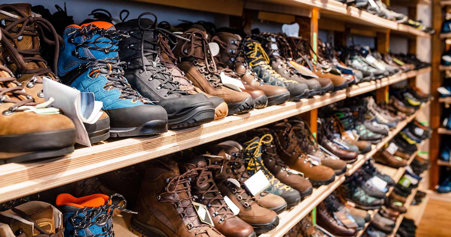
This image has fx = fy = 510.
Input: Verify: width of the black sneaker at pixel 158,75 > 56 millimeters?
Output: Yep
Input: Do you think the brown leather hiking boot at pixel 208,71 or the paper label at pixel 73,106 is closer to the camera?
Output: The paper label
